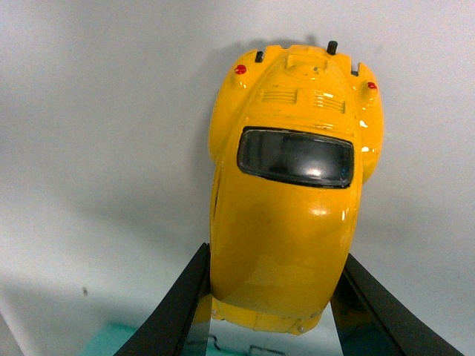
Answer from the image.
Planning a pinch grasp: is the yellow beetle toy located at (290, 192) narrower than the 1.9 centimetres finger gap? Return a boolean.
false

